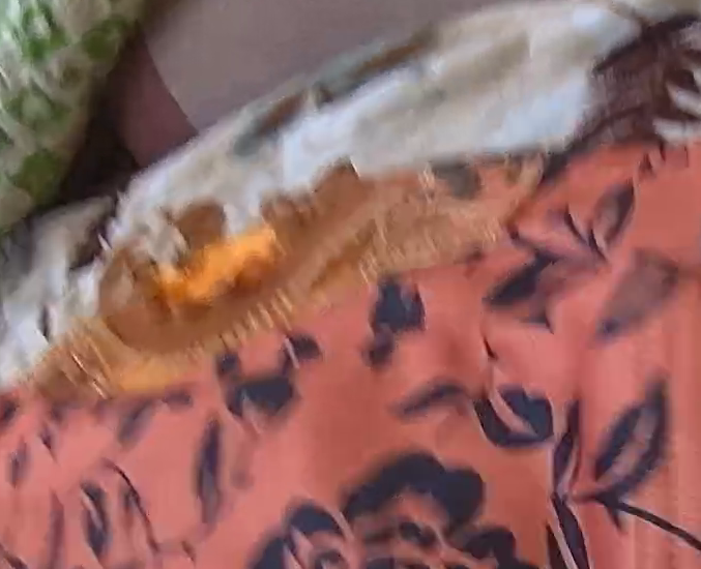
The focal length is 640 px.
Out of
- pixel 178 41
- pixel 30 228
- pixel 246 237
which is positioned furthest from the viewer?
pixel 30 228

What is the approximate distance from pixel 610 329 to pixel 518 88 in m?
0.18

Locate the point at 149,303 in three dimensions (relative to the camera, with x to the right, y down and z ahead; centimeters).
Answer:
(-10.3, 0.4, 31.6)

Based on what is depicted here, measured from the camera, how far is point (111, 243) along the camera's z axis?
45.2 cm

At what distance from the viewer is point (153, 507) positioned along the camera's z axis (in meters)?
0.19

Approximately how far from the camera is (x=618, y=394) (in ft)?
0.36

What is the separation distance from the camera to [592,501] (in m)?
0.10

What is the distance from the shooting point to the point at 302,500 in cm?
15.3

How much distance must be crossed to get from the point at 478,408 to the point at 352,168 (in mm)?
167

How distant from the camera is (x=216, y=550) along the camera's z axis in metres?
0.16

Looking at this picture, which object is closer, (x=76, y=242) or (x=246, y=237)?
(x=246, y=237)

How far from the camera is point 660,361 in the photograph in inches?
4.14

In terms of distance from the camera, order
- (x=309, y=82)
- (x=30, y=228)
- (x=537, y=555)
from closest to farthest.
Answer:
(x=537, y=555), (x=309, y=82), (x=30, y=228)

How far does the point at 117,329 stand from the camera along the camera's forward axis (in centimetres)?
31.6

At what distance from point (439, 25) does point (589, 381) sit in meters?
0.28

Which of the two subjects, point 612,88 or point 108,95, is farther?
point 108,95

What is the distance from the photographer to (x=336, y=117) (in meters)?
0.34

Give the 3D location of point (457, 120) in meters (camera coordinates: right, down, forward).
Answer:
(0.043, -0.075, 0.278)

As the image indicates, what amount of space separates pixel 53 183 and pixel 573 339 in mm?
472

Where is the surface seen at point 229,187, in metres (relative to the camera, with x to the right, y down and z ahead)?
(-0.072, -0.058, 0.366)

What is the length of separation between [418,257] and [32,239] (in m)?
0.41

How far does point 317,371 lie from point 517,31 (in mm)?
209
